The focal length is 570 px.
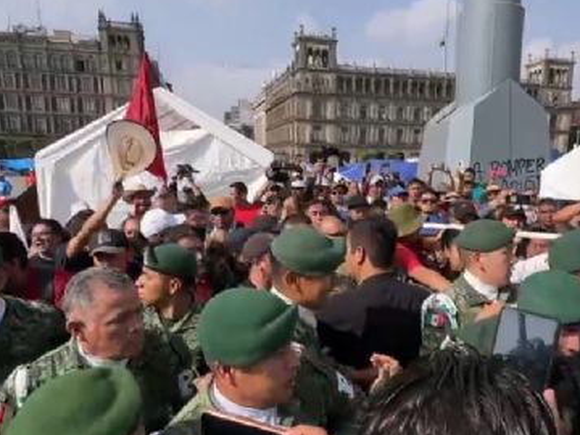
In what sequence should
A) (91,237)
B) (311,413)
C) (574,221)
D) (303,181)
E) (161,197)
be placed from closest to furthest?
(311,413)
(91,237)
(574,221)
(161,197)
(303,181)

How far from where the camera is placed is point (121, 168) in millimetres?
6116

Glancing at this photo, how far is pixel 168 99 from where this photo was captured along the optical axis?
1003 cm

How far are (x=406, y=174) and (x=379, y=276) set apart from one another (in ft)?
68.3

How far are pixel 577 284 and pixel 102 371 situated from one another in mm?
1702

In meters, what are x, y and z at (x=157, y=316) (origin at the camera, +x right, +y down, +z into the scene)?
(-0.66, 0.50, 2.86)

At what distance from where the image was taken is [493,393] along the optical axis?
0.90m

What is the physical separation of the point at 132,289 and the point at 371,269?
1.27 m

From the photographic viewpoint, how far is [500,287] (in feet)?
9.69

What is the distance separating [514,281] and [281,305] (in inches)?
121

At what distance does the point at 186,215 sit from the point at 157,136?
62.2 inches

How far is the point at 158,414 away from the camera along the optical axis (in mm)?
2517

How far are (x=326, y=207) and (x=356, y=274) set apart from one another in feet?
9.61

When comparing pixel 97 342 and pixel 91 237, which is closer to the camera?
pixel 97 342

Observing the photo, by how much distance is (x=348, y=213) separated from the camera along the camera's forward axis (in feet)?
21.9

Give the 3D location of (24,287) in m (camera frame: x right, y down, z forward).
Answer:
(-1.86, 0.50, 4.14)

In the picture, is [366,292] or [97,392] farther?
[366,292]

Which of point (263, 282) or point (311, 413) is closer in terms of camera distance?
point (311, 413)

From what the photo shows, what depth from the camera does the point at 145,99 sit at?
8.22 metres

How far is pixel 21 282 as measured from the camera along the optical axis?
402 cm

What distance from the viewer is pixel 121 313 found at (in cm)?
221

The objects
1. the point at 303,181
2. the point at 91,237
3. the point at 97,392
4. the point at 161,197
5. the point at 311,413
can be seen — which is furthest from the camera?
the point at 303,181

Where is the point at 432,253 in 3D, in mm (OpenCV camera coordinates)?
(1515, 386, 5883)
